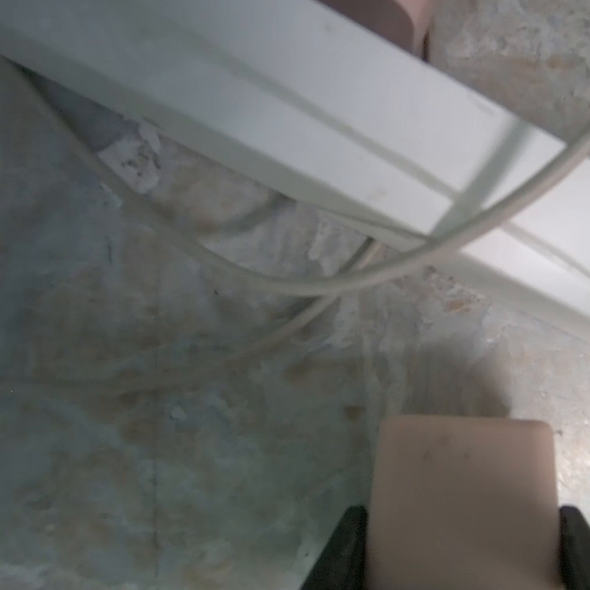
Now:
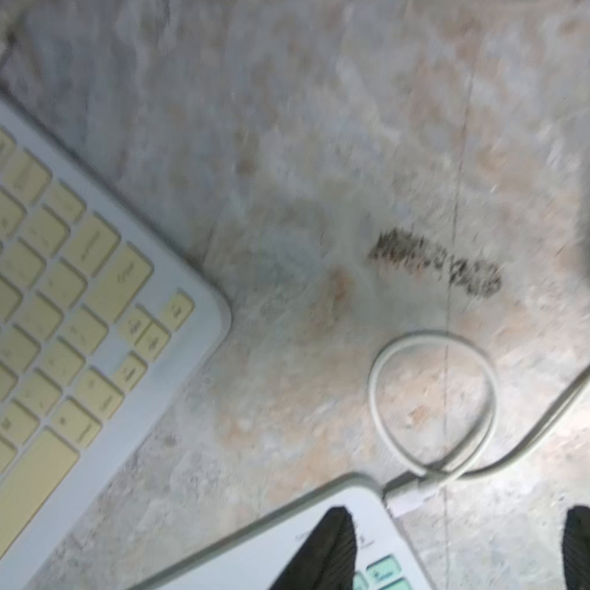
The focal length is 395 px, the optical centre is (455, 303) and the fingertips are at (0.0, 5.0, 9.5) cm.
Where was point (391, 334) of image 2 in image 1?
out of view
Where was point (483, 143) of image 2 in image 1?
[189, 554]
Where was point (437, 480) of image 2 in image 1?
out of view
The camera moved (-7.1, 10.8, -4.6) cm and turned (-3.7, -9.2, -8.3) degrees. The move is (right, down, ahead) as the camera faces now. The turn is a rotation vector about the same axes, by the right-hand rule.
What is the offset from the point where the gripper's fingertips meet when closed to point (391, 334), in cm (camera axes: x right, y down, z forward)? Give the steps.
In image 1: out of view, so can't triangulate
Estimated depth ≈ 17.4 cm
Right of the camera = (x − centre x) × depth / focal length = (391 − 455) × 17.4 / 395 = -2.8 cm
Down from the camera = (y − centre y) × depth / focal length = (334 − 303) × 17.4 / 395 = 1.4 cm
Offset = (right, down, depth) − fingertips = (-2.8, 1.4, 17.4) − (0.0, 5.0, 9.5) = (-2.8, -3.6, 7.9) cm
Between the fingers? no
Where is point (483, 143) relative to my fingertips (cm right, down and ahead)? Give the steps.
In image 1: (189, 554)
Lens distortion: small
Corrected for the turn = (189, 554) rotated by (3.7, 9.2, 8.3) degrees = (253, 468)
Disparity in y = 468 − 143 = 325 px
Pixels from centre = 468 − 303 = 165 px
Depth = (focal length × move down − pixels from centre × move ahead) / disparity = (395 × 10.8 − 165 × (-4.6)) / 325 = (4266 − (-759)) / 325 = 5025 / 325 = 15.5 cm
Right of the camera ≈ 1.1 cm
Down from the camera ≈ -5.9 cm
Offset = (right, down, depth) − fingertips = (1.1, -5.9, 15.5) − (0.0, 5.0, 9.5) = (1.1, -10.9, 6.0) cm
Between the fingers? no
